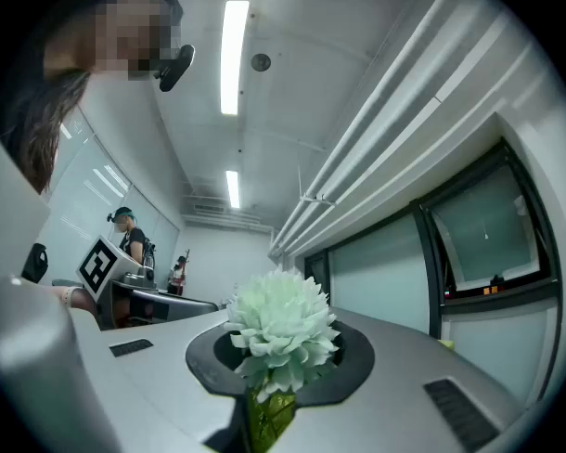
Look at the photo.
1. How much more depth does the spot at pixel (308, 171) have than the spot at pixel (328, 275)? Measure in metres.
Estimated 0.36 m.
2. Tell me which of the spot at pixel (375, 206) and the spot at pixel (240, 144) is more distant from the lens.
I think the spot at pixel (240, 144).
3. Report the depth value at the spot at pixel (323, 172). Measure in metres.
1.11 m, roughly.
